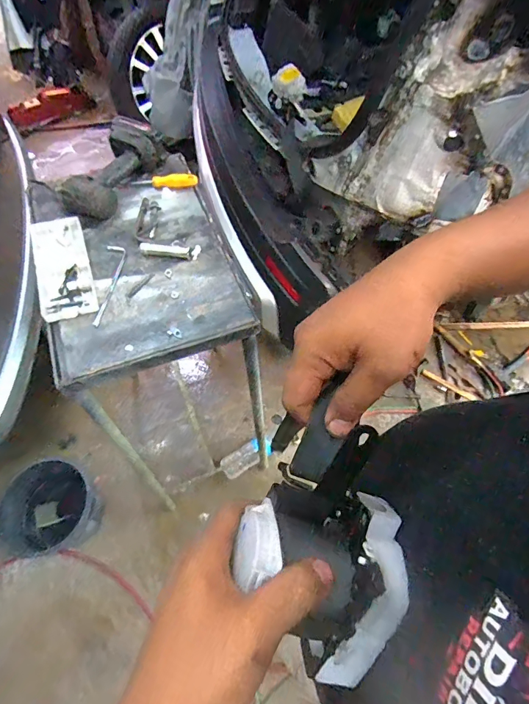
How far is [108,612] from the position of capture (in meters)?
1.222

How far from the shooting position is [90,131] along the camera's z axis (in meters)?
2.182

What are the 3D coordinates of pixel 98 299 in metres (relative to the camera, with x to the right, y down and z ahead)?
(-0.281, -0.089, 0.691)

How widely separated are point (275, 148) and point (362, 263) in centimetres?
44.3

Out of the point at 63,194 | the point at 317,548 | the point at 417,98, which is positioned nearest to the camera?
the point at 317,548

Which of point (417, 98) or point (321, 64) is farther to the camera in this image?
point (321, 64)

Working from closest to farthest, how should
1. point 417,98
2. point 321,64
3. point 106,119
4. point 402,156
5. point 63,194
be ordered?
point 63,194, point 417,98, point 402,156, point 321,64, point 106,119

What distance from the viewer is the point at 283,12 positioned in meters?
1.350

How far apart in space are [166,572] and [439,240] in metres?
1.336

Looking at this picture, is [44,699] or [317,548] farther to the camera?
[44,699]

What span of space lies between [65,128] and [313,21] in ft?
4.943

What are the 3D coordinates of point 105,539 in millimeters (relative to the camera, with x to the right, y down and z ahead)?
(-500, 589, 1290)

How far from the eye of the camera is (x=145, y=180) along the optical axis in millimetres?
816

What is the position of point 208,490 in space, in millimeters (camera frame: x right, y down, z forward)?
(-190, 468, 1385)

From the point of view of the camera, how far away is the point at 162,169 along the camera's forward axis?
2.747 feet

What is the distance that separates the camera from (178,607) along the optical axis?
228 millimetres

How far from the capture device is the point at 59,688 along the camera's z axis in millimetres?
1093

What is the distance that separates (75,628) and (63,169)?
220.1 cm

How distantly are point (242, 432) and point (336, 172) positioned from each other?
2.976ft

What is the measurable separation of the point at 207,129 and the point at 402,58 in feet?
2.561

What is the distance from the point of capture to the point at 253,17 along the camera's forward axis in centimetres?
145.1

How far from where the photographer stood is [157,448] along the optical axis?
1.412 metres

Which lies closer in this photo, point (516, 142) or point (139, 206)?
point (139, 206)
